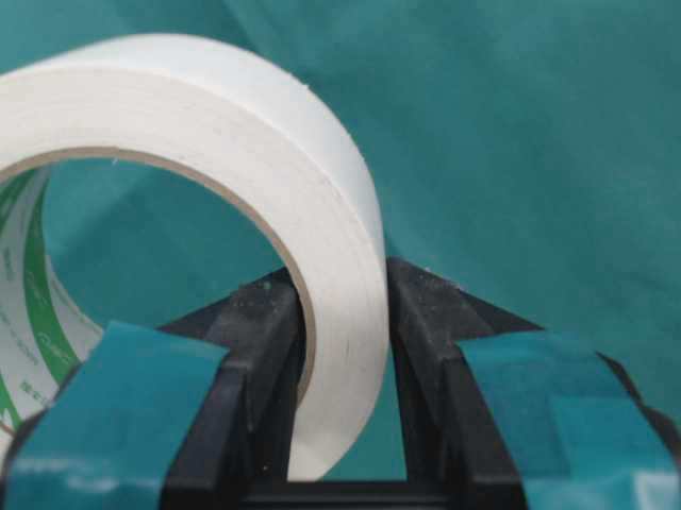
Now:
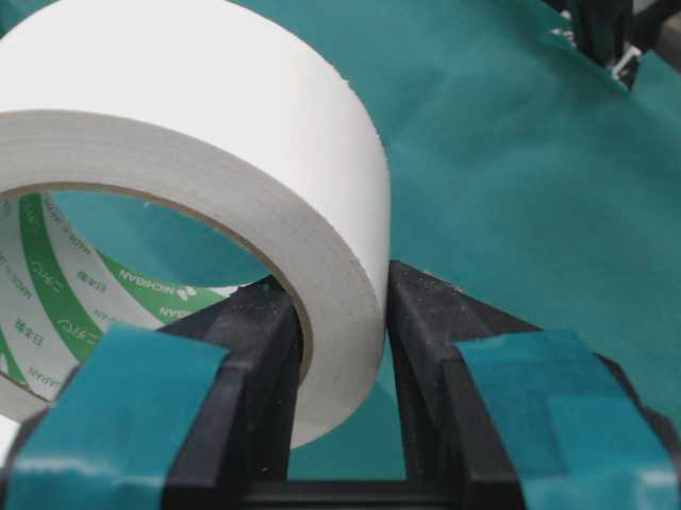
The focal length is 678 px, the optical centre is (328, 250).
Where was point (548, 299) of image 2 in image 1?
[593, 149]
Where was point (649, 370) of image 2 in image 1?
[678, 247]
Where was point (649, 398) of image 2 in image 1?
[668, 276]
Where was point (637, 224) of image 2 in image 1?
out of view
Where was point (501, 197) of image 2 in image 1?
[572, 18]
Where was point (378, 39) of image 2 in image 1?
out of view
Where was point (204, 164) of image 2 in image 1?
moved
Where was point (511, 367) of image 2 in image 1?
on the gripper
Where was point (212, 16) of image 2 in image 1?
out of view
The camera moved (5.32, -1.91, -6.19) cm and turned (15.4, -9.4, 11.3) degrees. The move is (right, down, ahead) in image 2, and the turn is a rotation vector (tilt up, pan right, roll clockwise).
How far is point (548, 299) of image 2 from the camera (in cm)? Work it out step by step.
Same point in image 1: (593, 149)
Lens distortion: small
Corrected for the turn = (593, 149) rotated by (-15.4, 9.4, -11.3) degrees = (717, 266)
Parallax in x = 717 - 548 = 169 px
Pixels from centre = 717 - 328 = 389 px
Depth = (focal length * move right - pixels from centre * move ahead) / parallax = (678 * 5.32 - 389 * (-6.19)) / 169 = (3606.96 - (-2407.91)) / 169 = 6014.87 / 169 = 35.6 cm
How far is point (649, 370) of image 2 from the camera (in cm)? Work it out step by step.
Same point in image 1: (678, 247)
Lens distortion: small
Corrected for the turn = (678, 247) rotated by (-15.4, 9.4, -11.3) degrees = (854, 351)
Parallax in x = 854 - 649 = 205 px
Pixels from centre = 854 - 328 = 526 px
Depth = (focal length * move right - pixels from centre * move ahead) / parallax = (678 * 5.32 - 526 * (-6.19)) / 205 = (3606.96 - (-3255.94)) / 205 = 6862.9 / 205 = 33.5 cm
